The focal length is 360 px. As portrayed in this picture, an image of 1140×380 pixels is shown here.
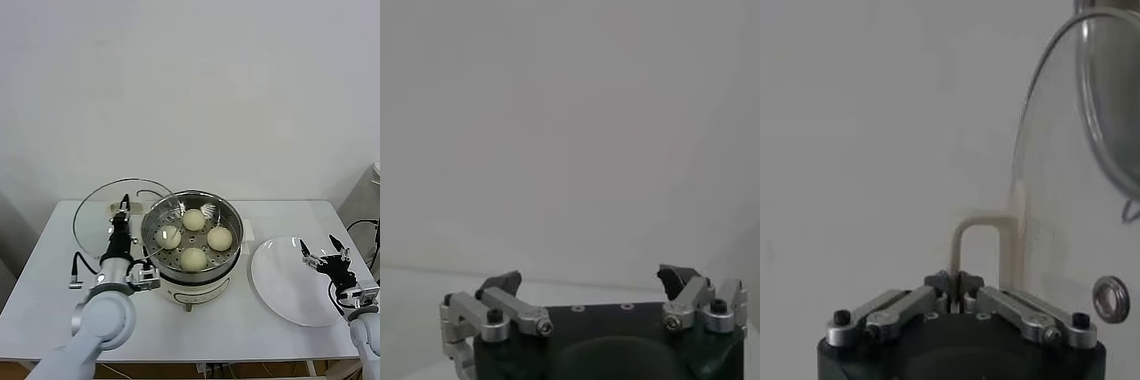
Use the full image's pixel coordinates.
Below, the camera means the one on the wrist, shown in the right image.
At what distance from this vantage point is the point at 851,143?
1.727ft

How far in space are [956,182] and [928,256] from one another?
120 mm

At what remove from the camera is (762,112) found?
1.711 feet

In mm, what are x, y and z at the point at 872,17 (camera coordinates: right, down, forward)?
(-109, -243, 509)

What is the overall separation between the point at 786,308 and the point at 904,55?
16.60 inches

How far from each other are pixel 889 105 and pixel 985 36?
164 mm

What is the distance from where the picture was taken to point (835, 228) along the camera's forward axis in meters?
0.538

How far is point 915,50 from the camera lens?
0.512 metres

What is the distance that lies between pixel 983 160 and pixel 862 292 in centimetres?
26.9

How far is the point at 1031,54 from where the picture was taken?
514 mm

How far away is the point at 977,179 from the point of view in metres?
0.527

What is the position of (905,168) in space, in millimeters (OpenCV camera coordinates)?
(-65, -32, 528)

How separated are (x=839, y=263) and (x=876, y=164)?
6.34 inches

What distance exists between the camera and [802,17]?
511 millimetres

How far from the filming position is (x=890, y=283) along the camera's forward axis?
1.787ft

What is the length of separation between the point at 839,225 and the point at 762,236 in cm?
12.4

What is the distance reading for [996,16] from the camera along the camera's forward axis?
509 mm

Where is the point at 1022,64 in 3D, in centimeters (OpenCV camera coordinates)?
(10.0, -17.4, 51.5)
